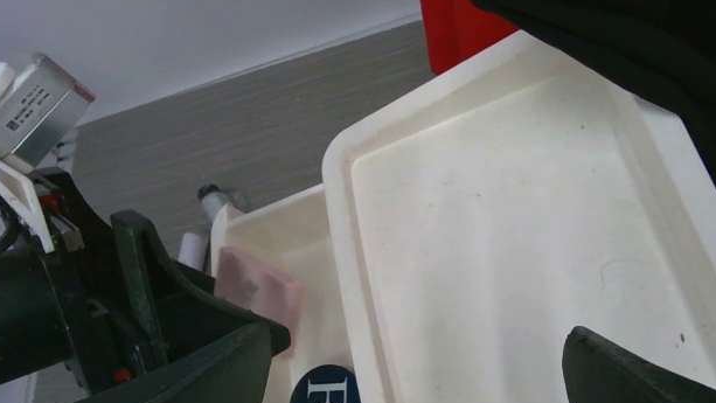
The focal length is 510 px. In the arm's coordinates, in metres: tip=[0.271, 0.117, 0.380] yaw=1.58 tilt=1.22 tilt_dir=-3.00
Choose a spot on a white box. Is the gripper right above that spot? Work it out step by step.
White box: pixel (518, 283)
Where the gripper would land: (498, 384)
Offset right in the image ≈ 0.013 m
Offset up in the image ≈ 0.053 m
Image right, in the arm's axes = (cos(yaw), sin(yaw)) = (cos(1.58), sin(1.58)) = (-0.009, 1.000)
Image up, in the arm's axes = (-sin(yaw), cos(yaw)) = (-1.000, -0.009)
Move = offset right * image right + offset up * image up = 0.013 * (-0.009, 1.000) + 0.053 * (-1.000, -0.009) = (-0.053, 0.013) m
Goal = tip + move = (0.271, 0.117) + (-0.053, 0.013) = (0.218, 0.130) m
Length of the move = sqrt((-0.053)^2 + 0.013^2) = 0.055 m
Lined up (within 0.02 m)? 0.055 >= 0.02, so no
